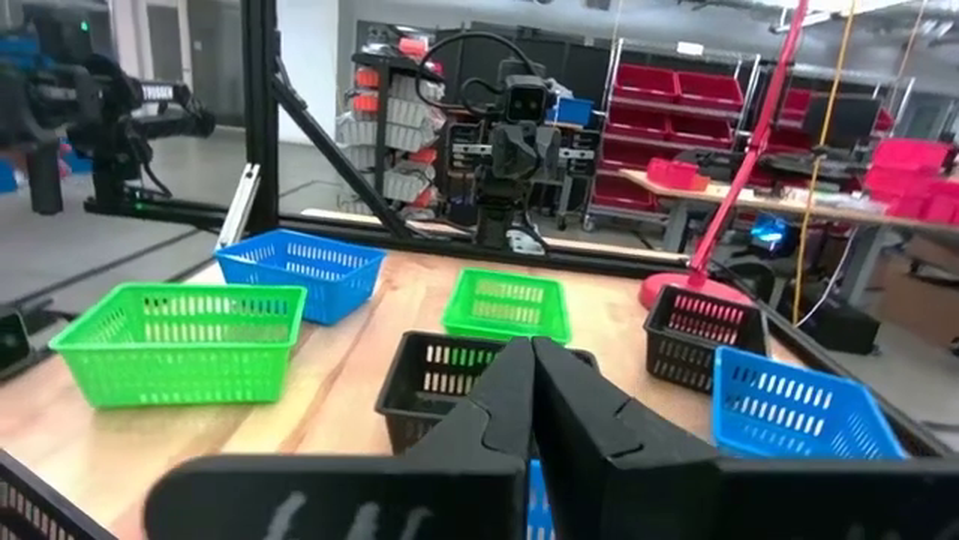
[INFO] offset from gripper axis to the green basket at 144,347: 0.23m left / 0.10m down
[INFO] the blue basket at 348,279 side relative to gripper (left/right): left
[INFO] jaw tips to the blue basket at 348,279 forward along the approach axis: 0.35m
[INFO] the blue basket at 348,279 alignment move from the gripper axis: 0.14m left / 0.12m down
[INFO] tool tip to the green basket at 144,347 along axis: 0.18m
